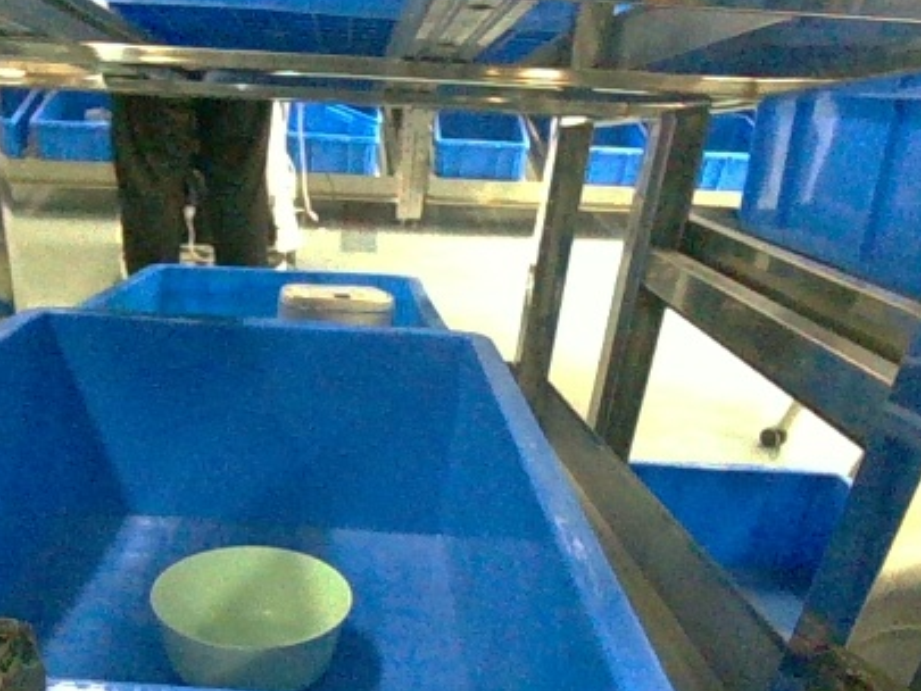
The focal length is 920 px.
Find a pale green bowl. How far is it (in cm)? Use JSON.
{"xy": [253, 617], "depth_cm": 59.5}
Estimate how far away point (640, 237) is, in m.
0.99
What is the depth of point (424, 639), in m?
0.60
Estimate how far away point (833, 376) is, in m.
0.63
